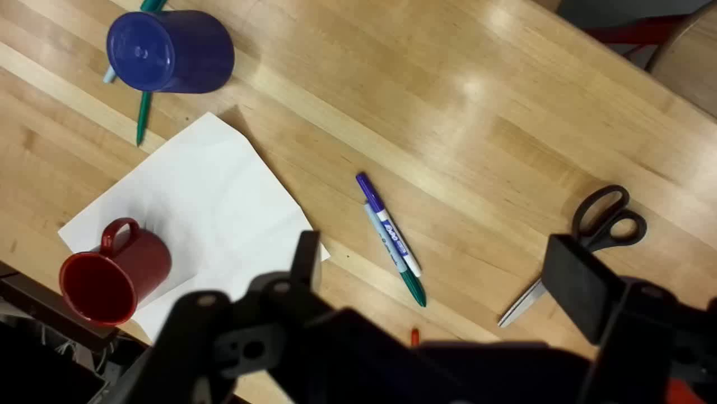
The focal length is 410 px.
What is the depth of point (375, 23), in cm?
39.4
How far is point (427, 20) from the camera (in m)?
0.388
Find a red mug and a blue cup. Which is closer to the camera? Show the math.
Red mug: pixel (145, 258), depth ≈ 47.1 cm
Blue cup: pixel (196, 53), depth ≈ 36.1 cm
Comparison: 36.1 < 47.1
Closer: blue cup
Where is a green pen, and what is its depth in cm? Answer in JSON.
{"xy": [142, 119], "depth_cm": 45.2}
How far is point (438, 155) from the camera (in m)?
0.427
